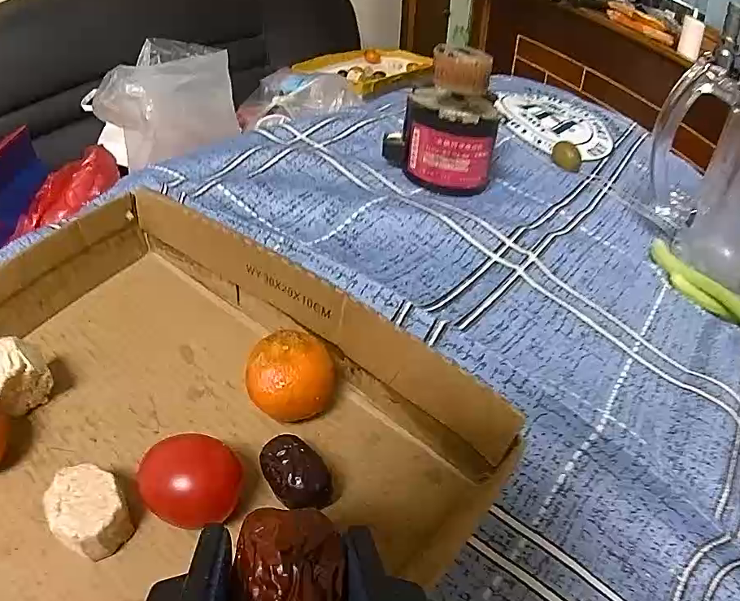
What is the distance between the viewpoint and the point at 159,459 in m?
0.130

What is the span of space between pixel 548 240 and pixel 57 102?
35.62 inches

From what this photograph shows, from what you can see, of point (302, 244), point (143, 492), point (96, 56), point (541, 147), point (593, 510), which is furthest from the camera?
point (96, 56)

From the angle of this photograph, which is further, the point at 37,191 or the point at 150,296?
the point at 37,191

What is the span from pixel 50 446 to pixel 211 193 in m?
0.163

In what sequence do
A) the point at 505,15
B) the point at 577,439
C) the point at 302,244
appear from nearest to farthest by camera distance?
the point at 577,439 < the point at 302,244 < the point at 505,15

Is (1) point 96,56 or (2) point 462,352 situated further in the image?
(1) point 96,56

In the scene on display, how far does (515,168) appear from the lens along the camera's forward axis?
0.343 meters

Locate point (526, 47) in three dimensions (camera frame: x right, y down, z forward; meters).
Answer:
(0.352, -0.556, 0.946)

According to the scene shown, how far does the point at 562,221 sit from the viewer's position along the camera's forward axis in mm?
300

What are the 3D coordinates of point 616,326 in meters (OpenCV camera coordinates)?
(0.129, 0.007, 0.237)

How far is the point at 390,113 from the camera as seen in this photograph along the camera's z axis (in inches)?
14.36

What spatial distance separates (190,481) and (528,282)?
190mm

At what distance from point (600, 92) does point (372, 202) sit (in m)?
0.790

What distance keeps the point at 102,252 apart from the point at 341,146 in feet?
0.557

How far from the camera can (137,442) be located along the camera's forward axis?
0.521 ft

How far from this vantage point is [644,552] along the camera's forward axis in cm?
15.0

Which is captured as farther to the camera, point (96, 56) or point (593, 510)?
point (96, 56)

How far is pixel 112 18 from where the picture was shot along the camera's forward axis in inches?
30.94

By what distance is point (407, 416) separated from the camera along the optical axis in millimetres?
173

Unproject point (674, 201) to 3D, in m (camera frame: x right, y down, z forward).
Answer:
(0.203, -0.075, 0.284)

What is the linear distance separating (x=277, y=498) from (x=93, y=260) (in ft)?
0.487

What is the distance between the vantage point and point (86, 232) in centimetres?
20.6
